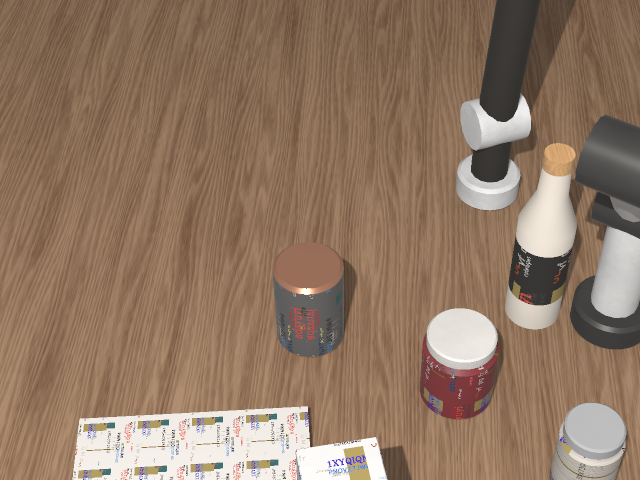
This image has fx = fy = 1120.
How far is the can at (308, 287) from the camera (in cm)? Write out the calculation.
Physical size ~ 12.5 cm
Edge pixels: (308, 242), (308, 356)
Size in the image = 356 - 242 = 114 px
Depth = focal length * physical size / size in the image = 1120 * 12.5 / 114 = 122.8 cm
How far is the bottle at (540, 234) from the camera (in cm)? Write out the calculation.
Physical size ~ 5.9 cm
Edge pixels: (516, 231), (573, 240)
Size in the image = sqrt((573 - 516)**2 + (240 - 231)**2) = 58 px
Depth = focal length * physical size / size in the image = 1120 * 5.9 / 58 = 113.9 cm
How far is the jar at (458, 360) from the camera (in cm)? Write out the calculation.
Physical size ~ 11.4 cm
Edge pixels: (450, 418), (466, 309)
Size in the image = sqrt((466 - 450)**2 + (418 - 309)**2) = 110 px
Depth = focal length * physical size / size in the image = 1120 * 11.4 / 110 = 116.1 cm
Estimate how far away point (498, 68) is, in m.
1.218
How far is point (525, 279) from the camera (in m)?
1.182
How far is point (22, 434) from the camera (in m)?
1.145
